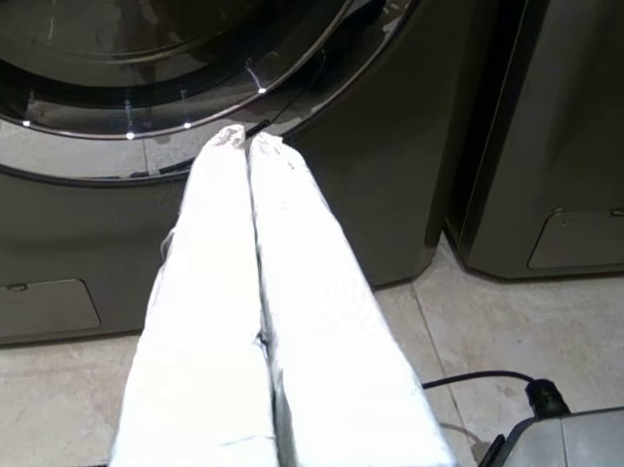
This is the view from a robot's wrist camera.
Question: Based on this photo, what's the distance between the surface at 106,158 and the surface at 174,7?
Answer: 16.0 cm

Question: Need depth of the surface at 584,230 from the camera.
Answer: 84.5 cm

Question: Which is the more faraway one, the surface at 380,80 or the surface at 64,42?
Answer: the surface at 380,80

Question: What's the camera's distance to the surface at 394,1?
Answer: 56.0 cm

